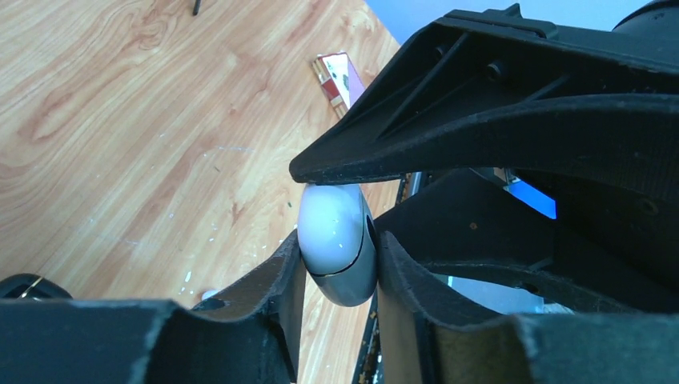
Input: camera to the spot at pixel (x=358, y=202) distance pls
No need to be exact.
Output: 12 centimetres
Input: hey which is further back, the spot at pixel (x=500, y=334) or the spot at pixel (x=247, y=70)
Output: the spot at pixel (x=247, y=70)
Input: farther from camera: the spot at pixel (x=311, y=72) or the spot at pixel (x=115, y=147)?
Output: the spot at pixel (x=311, y=72)
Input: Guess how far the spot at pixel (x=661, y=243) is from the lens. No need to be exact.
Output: 10 centimetres
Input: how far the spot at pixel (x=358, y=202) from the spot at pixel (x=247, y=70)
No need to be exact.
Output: 34 centimetres
